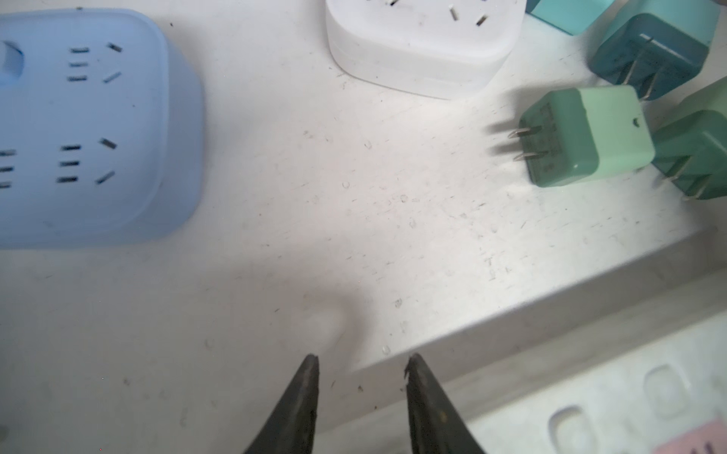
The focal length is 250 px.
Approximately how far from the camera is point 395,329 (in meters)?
0.125

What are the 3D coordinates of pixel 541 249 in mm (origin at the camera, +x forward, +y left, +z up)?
(133, -93, -14)

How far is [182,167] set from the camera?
0.115m

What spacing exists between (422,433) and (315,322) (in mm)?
64

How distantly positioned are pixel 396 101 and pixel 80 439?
21.2 centimetres

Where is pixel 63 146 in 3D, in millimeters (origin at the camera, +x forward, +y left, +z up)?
(103, 121, 28)

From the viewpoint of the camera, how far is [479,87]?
135mm

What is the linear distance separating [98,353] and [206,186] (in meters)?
0.086

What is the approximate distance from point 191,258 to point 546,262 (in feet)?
0.590

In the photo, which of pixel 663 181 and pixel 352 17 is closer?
pixel 352 17

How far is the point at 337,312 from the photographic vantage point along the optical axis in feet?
0.413

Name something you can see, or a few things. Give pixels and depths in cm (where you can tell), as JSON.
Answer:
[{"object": "light green plug", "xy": [582, 137], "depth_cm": 11.7}, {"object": "strip", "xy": [589, 373]}]

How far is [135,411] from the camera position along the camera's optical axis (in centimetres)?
11.6

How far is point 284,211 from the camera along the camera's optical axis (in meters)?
0.131

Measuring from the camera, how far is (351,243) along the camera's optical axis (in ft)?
0.426

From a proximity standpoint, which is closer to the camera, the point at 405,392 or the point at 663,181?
the point at 405,392

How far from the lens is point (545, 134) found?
126 mm
